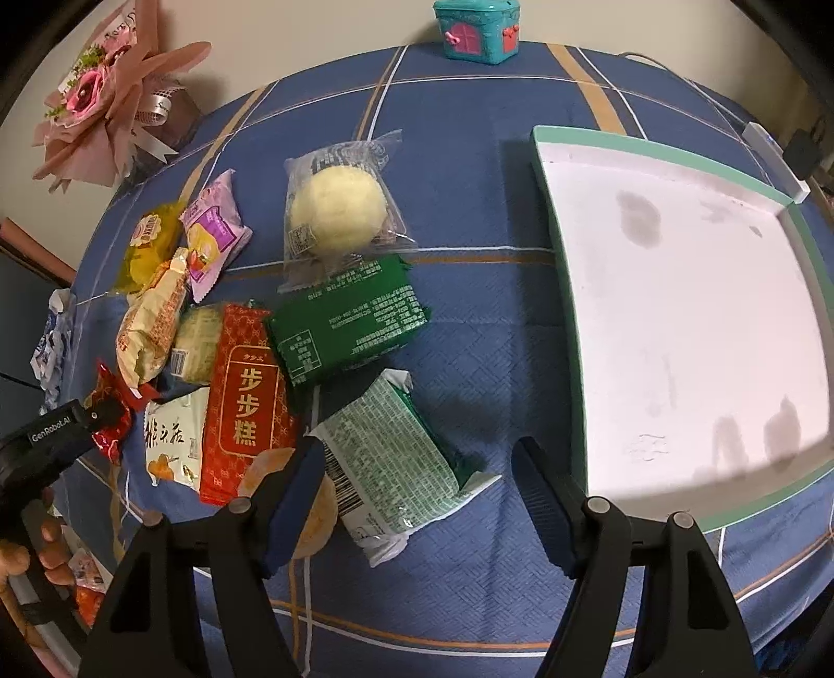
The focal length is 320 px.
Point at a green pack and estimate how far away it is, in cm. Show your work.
Pixel: (363, 314)
Endpoints: (276, 353), (413, 290)
Size in pixels = √((413 − 276)² + (353 − 290)²) = 151 px
Real size ≈ 7.0 cm
Depth = focal length × real size ÷ size in pixels = 320 × 7.0 ÷ 151 = 14.8 cm
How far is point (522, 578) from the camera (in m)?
0.118
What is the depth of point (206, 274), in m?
0.189
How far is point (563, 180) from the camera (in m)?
0.167
